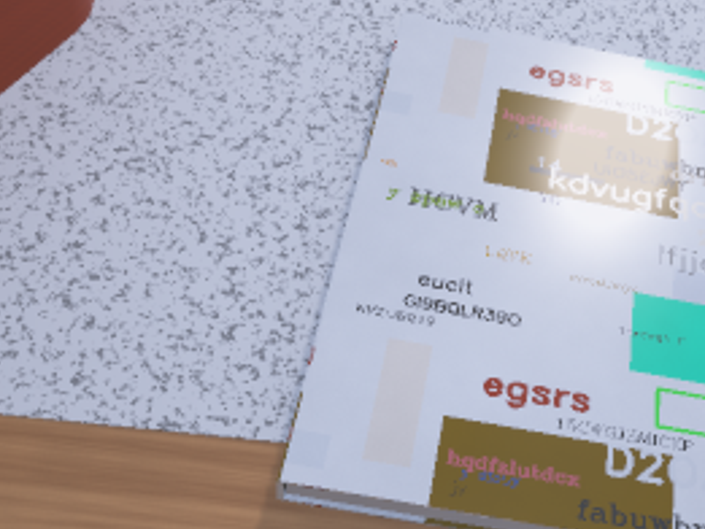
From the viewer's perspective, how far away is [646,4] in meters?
0.520

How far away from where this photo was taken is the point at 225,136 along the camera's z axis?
1.468 ft

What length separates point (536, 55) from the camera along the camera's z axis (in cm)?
47.0

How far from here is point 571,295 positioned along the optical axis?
15.23 inches

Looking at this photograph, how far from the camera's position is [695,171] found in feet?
1.413

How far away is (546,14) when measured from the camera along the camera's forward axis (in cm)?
51.0
